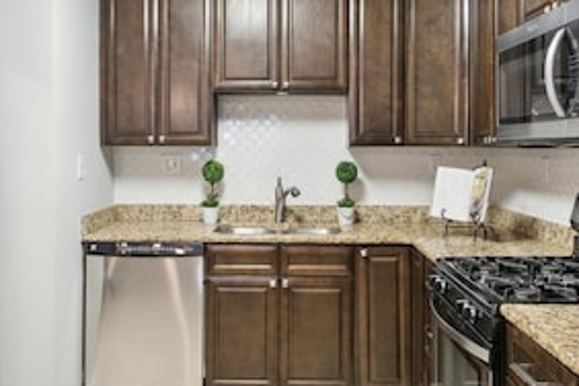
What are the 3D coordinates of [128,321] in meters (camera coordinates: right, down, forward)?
(-0.84, 0.65, 3.14)

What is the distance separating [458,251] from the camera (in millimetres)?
2703

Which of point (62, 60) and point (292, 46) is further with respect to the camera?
point (292, 46)

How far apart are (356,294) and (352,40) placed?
1393mm

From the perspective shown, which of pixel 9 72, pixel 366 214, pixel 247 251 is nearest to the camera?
pixel 9 72

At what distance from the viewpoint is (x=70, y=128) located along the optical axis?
290 cm

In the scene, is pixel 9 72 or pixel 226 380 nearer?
pixel 9 72

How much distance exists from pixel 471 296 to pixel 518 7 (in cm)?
124

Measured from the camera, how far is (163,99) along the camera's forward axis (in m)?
3.33

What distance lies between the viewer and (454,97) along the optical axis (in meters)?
3.22

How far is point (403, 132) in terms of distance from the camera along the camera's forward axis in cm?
334

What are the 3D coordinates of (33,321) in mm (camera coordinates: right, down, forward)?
(-1173, 578, 2766)

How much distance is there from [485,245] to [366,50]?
1.24m

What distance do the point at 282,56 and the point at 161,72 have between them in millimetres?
691

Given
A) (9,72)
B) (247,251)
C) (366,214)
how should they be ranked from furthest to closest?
(366,214), (247,251), (9,72)

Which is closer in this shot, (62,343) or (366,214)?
(62,343)

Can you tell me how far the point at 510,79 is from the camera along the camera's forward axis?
93.8 inches

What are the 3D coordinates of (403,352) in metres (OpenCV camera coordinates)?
(0.58, 0.80, 3.17)

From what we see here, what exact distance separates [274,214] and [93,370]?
1309mm

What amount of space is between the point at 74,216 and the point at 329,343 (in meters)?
1.46

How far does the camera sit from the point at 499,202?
3.50 metres

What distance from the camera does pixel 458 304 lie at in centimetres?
209

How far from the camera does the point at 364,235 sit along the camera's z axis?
3.20 meters
